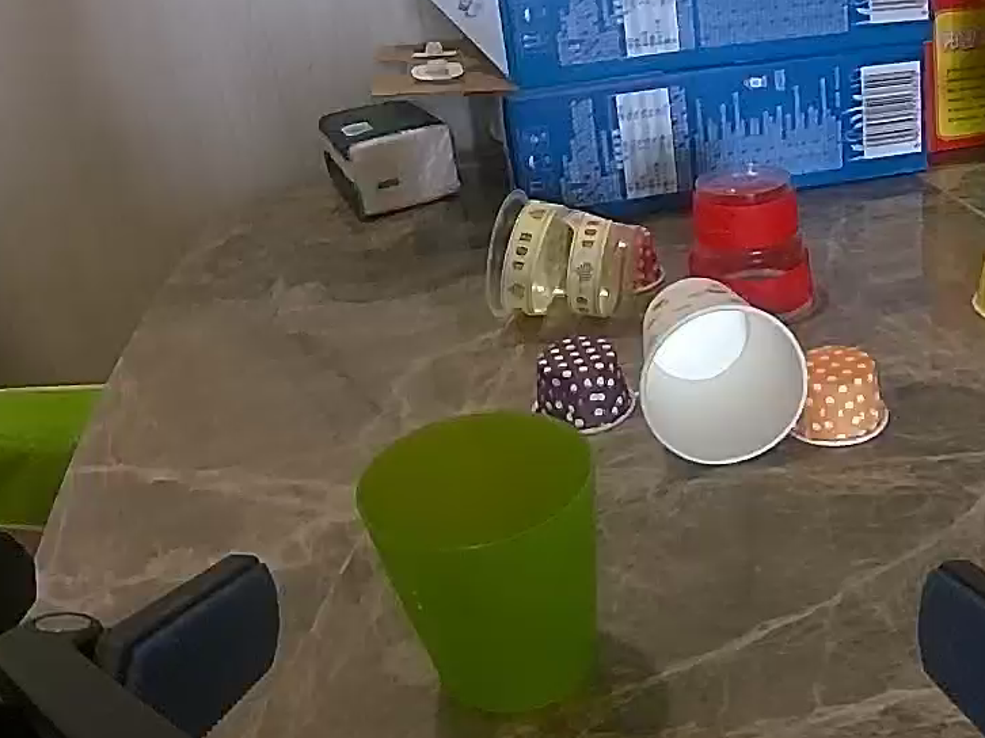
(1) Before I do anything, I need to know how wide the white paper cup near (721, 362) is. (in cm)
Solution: 7.2
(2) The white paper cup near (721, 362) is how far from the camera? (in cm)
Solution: 42.1
